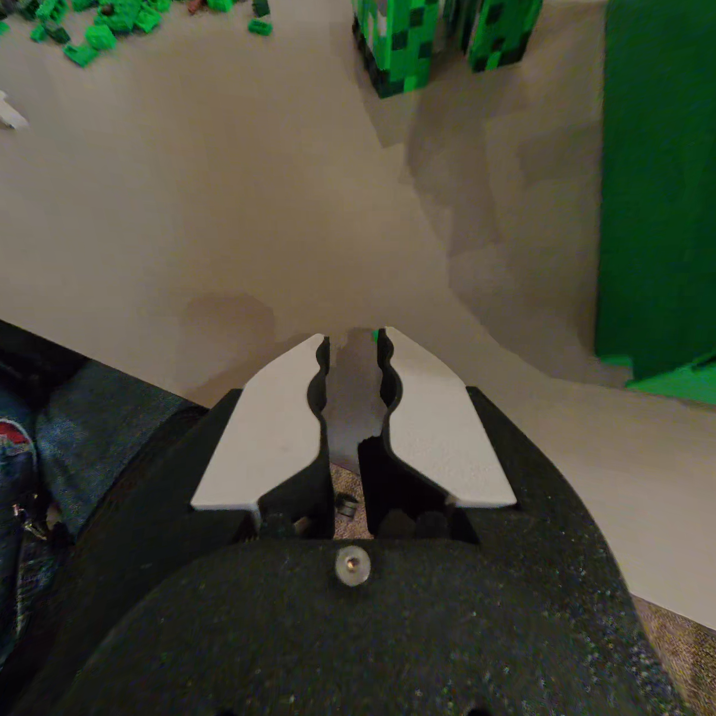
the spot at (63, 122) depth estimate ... 21.1 centimetres
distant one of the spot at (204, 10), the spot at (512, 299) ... the spot at (204, 10)
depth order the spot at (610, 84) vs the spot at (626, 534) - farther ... the spot at (610, 84)
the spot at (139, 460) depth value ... 16.1 centimetres
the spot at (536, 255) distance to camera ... 16.4 centimetres
